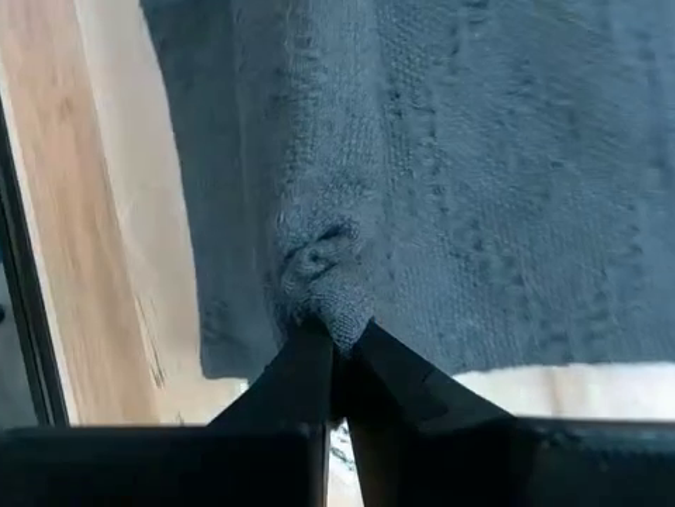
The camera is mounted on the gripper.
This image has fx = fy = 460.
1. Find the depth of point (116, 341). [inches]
The depth is 8.0 in.
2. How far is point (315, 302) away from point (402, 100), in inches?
~3.4 in
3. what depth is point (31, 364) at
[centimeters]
Around 21.5 cm.
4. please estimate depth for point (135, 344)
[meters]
0.202 m.
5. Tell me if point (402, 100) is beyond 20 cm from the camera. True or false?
false
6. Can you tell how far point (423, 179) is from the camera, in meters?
Point (423, 179) sits about 0.161 m away.
